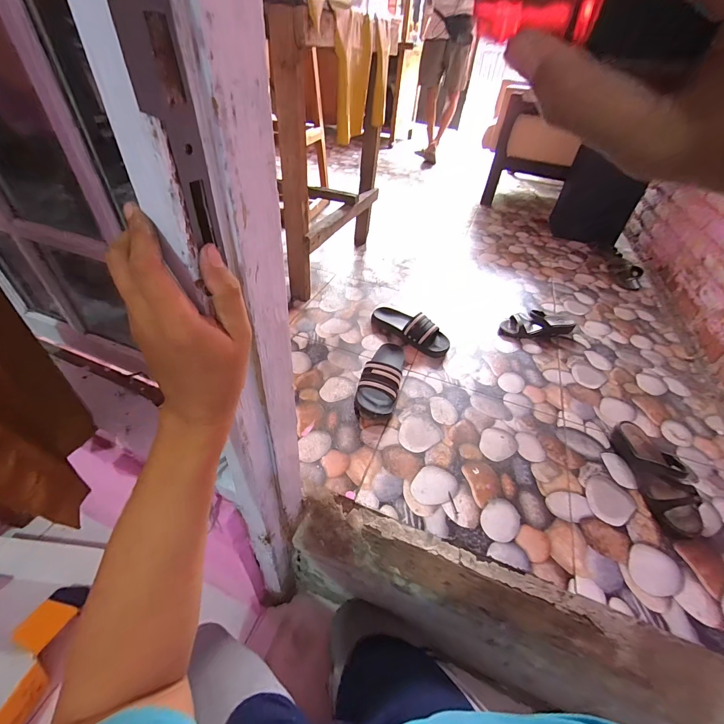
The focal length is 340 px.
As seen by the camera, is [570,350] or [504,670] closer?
[504,670]

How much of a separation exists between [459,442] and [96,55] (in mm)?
776

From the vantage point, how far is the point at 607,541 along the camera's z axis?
641 millimetres

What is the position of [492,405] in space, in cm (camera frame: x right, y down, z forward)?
(33.0, 11.0, 86.6)

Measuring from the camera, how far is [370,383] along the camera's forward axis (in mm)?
830

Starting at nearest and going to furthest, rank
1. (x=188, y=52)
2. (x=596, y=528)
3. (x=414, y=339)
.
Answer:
(x=188, y=52) < (x=596, y=528) < (x=414, y=339)

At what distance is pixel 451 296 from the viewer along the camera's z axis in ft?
4.04

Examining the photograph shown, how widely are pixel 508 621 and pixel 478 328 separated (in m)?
0.78

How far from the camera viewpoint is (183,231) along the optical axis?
0.22 metres

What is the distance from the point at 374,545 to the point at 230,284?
0.55m

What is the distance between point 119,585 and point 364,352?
0.77 m

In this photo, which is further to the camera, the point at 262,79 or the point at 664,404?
the point at 664,404

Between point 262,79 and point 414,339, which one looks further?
point 414,339

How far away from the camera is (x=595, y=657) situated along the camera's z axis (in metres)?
0.55

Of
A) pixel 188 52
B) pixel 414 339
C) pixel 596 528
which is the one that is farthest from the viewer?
pixel 414 339

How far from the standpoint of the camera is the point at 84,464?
0.54m

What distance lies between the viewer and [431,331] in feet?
3.29

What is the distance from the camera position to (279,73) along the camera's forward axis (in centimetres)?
76.0

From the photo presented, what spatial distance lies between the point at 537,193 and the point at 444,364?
2103mm

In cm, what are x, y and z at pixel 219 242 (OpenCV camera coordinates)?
(-10.4, -8.7, 25.0)

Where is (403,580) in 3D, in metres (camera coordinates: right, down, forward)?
(0.073, 0.386, 0.604)

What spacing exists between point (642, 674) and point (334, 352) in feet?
2.81

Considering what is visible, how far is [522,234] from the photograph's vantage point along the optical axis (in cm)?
173.5
